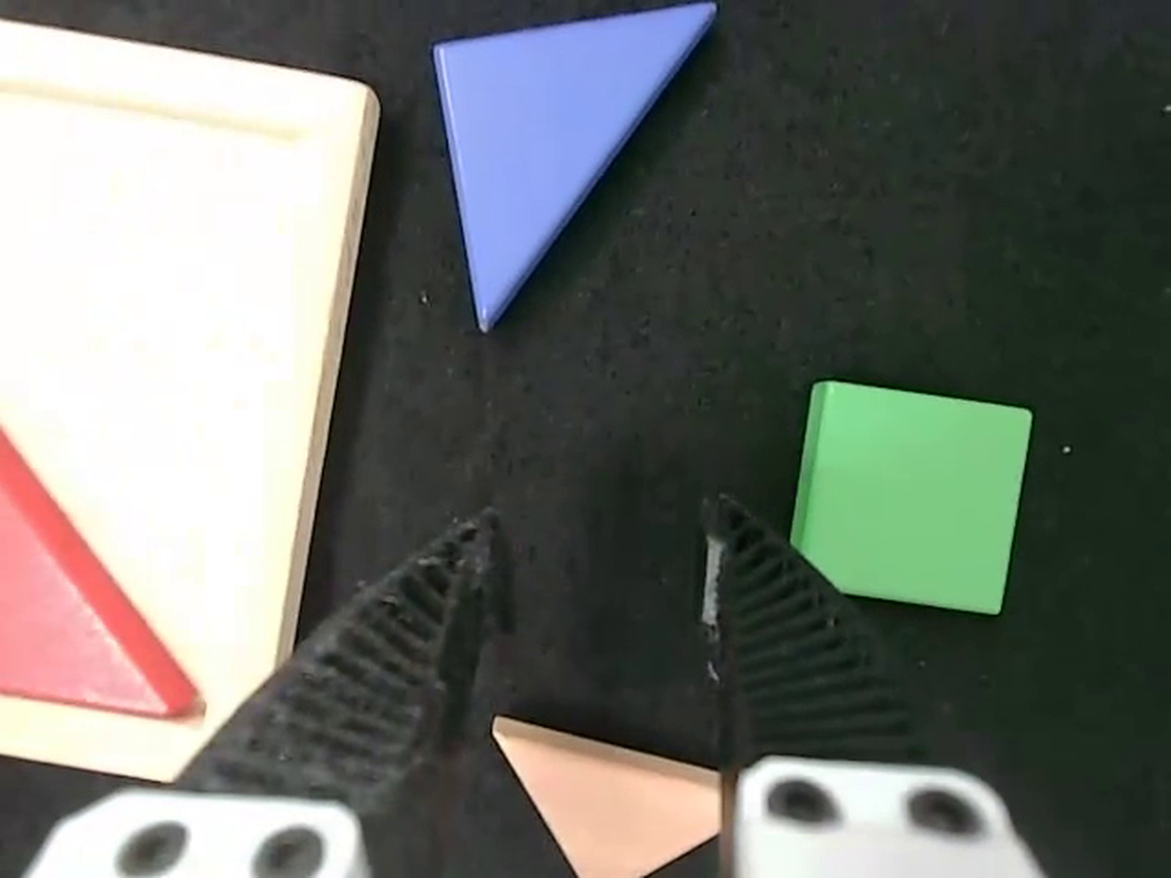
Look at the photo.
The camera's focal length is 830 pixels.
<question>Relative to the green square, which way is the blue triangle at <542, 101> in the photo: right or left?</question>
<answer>left</answer>
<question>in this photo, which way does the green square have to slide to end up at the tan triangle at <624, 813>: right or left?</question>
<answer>left</answer>
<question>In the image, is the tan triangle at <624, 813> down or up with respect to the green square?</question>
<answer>down</answer>
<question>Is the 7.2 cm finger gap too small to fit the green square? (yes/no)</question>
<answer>no</answer>
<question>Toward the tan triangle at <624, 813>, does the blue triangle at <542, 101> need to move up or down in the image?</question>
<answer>down</answer>
